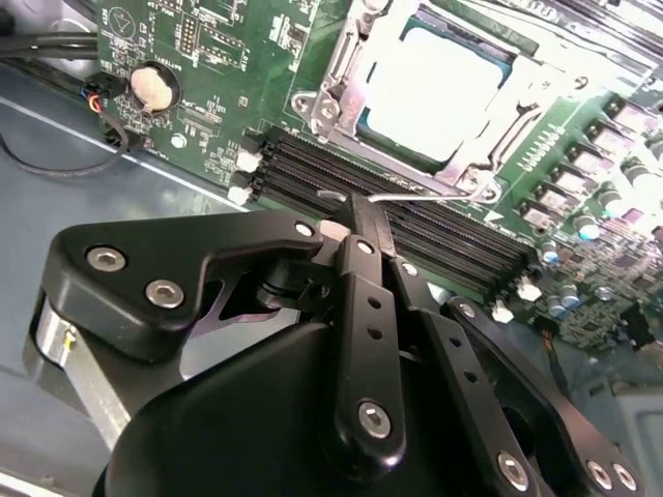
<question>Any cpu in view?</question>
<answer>Yes.</answer>
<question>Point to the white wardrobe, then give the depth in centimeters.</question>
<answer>I can't see the white wardrobe here.</answer>
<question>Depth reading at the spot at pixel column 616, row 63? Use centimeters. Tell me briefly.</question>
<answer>14.5 cm.</answer>
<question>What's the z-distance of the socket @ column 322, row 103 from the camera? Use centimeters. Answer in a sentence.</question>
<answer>The camera is 17.4 cm from the socket @ column 322, row 103.</answer>
